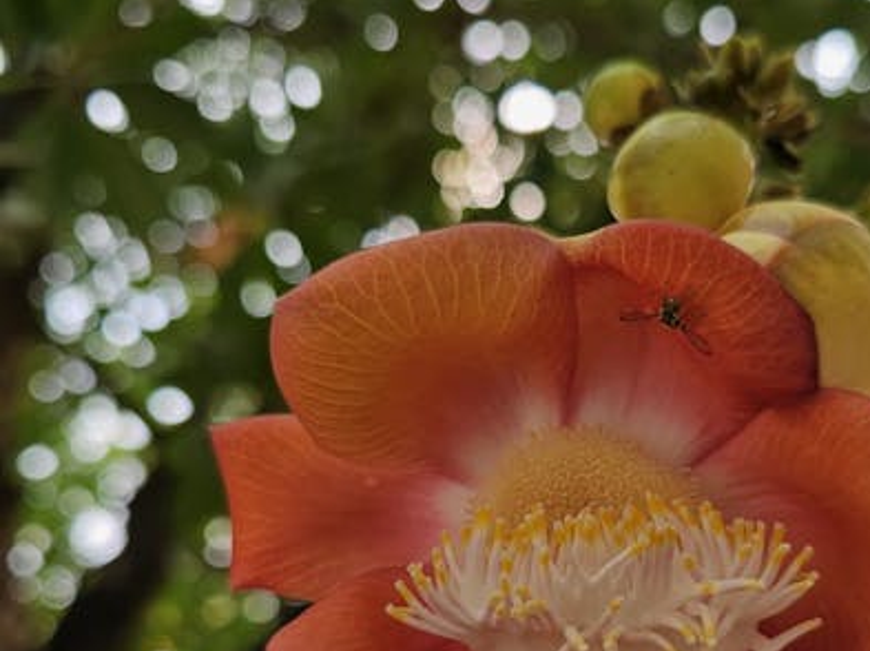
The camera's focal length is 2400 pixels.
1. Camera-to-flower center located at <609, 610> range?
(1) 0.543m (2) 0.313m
(2) 0.313m
